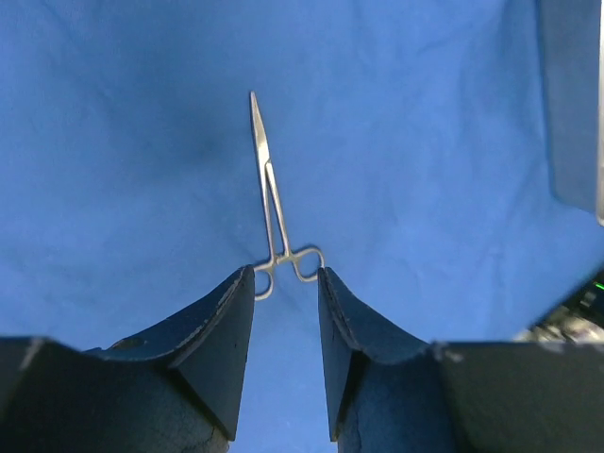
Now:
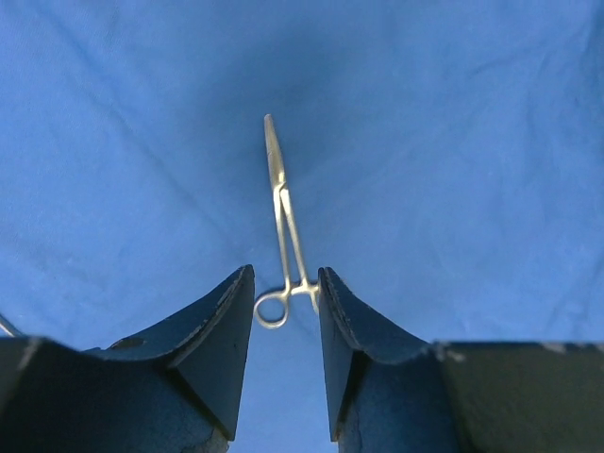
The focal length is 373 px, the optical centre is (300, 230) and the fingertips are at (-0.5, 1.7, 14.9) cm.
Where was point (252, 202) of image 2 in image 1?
[238, 178]
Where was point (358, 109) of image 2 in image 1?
[322, 86]
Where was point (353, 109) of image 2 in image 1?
[318, 86]
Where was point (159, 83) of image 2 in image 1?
[141, 57]
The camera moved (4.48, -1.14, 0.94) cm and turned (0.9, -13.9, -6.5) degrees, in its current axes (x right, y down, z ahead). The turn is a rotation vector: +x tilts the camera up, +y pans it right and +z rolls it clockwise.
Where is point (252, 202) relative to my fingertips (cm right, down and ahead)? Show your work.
In image 1: (238, 178)
Lens distortion: small
With the camera's turn undone = (238, 178) rotated by (-0.9, 13.9, 6.5) degrees = (335, 183)
Shift in x = 335 - 252 = 83 px
Pixels from centre = 335 - 300 = 35 px
Depth = (focal length * move right - pixels from centre * move ahead) / shift = (373 * 4.48 - 35 * 0.94) / 83 = (1671.04 - 32.9) / 83 = 1638.14 / 83 = 19.7 cm
Right of the camera = (x - centre x) * depth / focal length = (252 - 300) * 19.7 / 373 = -2.5 cm
Down from the camera = (y - centre y) * depth / focal length = (202 - 230) * 19.7 / 373 = -1.5 cm
Offset = (right, down, depth) - fingertips = (-2.5, -1.5, 19.7) - (-0.5, 1.7, 14.9) = (-2.0, -3.2, 4.8) cm
Would closing now pinch that exact spot? no
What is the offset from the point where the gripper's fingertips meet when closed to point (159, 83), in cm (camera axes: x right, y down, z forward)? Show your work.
In image 1: (141, 57)
Lens distortion: small
With the camera's turn undone = (141, 57) rotated by (-0.9, 13.9, 6.5) degrees = (259, 64)
Shift in x = 259 - 159 = 100 px
Pixels from centre = 259 - 300 = -41 px
Depth = (focal length * move right - pixels from centre * move ahead) / shift = (373 * 4.48 - (-41) * 0.94) / 100 = (1671.04 - (-38.54)) / 100 = 1709.58 / 100 = 17.1 cm
Right of the camera = (x - centre x) * depth / focal length = (159 - 300) * 17.1 / 373 = -6.5 cm
Down from the camera = (y - centre y) * depth / focal length = (83 - 230) * 17.1 / 373 = -6.7 cm
Offset = (right, down, depth) - fingertips = (-6.5, -6.7, 17.1) - (-0.5, 1.7, 14.9) = (-6.0, -8.4, 2.2) cm
Would closing now pinch that exact spot? no
